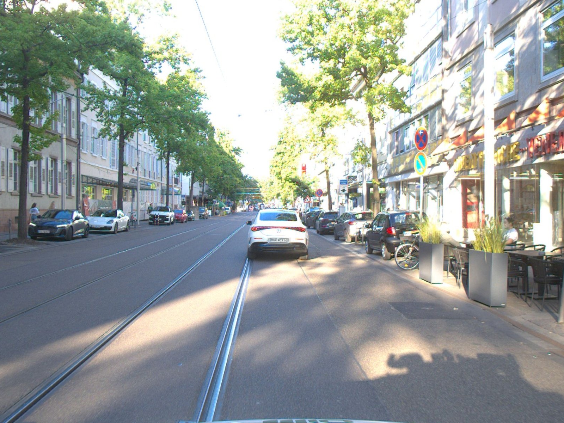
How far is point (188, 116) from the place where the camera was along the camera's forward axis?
39.7m

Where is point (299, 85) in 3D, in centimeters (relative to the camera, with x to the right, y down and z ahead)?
(74, -501, 2376)

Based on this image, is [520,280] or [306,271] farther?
[306,271]

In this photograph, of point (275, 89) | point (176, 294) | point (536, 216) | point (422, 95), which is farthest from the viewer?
point (275, 89)

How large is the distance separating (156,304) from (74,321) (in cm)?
161

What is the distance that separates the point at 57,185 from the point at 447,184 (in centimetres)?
2656

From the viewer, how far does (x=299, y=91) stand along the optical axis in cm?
2383

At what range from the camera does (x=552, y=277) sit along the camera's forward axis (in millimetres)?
8705

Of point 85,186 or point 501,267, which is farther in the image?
point 85,186

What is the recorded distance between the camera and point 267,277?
12494 millimetres

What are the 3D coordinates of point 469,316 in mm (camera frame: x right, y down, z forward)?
(2768, 1475, 8434)

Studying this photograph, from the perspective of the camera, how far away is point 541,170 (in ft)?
59.6

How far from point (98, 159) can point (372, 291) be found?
1678 inches

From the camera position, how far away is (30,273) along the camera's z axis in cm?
1288

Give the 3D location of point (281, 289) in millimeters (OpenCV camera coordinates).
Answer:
(-1, 1396, 10633)

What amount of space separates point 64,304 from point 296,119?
31868mm

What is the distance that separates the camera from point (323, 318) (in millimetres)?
8001

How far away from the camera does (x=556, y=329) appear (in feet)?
24.4

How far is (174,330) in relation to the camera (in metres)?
7.02

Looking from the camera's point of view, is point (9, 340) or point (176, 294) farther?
point (176, 294)

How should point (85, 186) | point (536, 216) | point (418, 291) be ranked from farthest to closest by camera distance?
1. point (85, 186)
2. point (536, 216)
3. point (418, 291)

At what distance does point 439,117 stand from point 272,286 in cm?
1985

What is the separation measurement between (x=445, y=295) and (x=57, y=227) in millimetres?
21034
